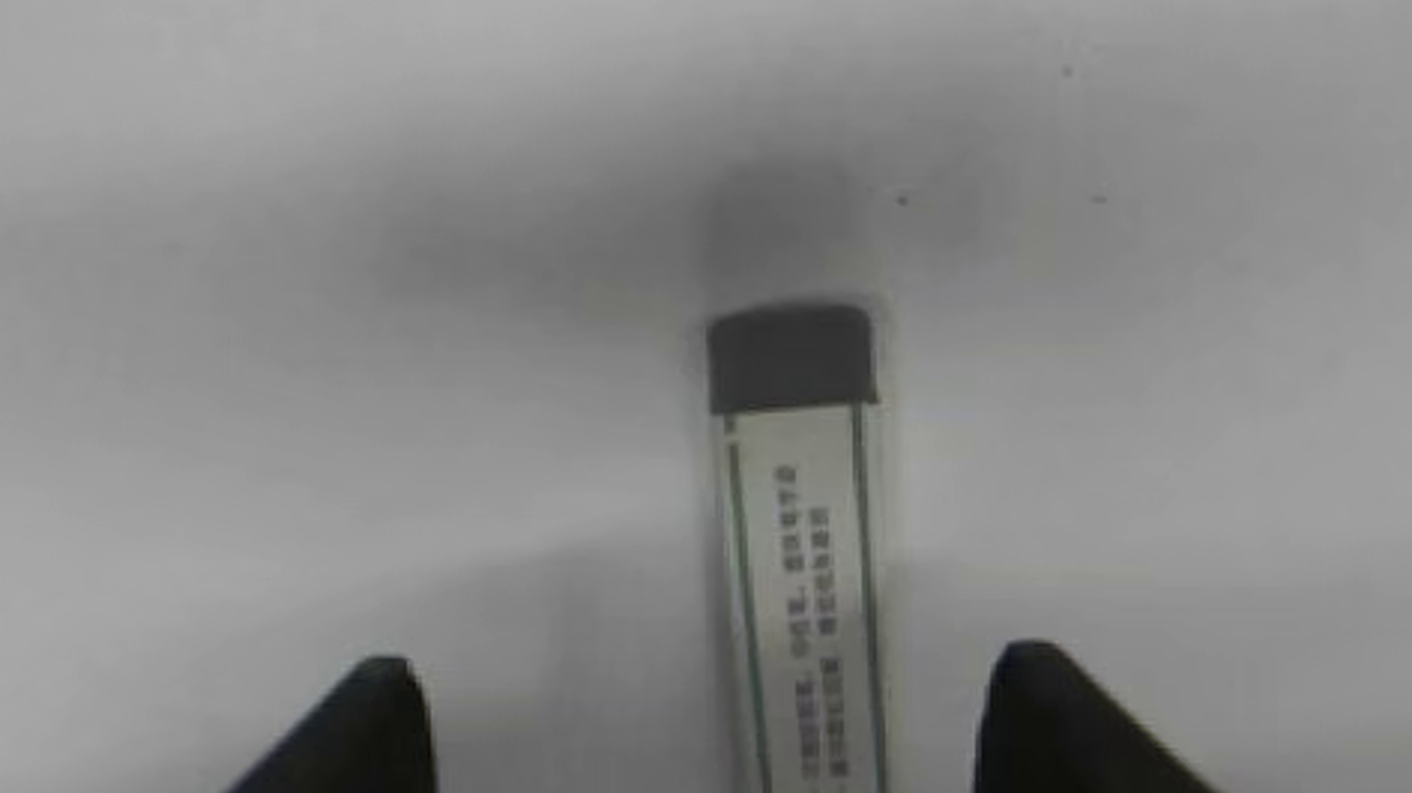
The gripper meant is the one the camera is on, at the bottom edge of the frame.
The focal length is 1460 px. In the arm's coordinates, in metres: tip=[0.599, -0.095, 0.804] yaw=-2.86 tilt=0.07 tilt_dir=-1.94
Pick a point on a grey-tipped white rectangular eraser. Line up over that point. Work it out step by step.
Grey-tipped white rectangular eraser: at (806, 591)
Spot straight below the gripper: (694, 577)
Error right in the picture: about 0.010 m
Error up in the picture: about 0.003 m
Picture right, in the arm's axes = (cos(yaw), sin(yaw)) = (cos(-2.86), sin(-2.86)) = (-0.961, -0.278)
Picture up, in the arm's axes = (-sin(yaw), cos(yaw)) = (0.278, -0.961)
Move = error right * picture right + error up * picture up = 0.010 * (-0.961, -0.278) + 0.003 * (0.278, -0.961) = (-0.009, -0.006) m
Goal = tip + move = (0.599, -0.095) + (-0.009, -0.006) = (0.590, -0.101) m
Distance to move = sqrt((-0.009)^2 + (-0.006)^2) = 0.011 m
Lined up before the move (within 0.02 m)? 0.011 < 0.02, so yes
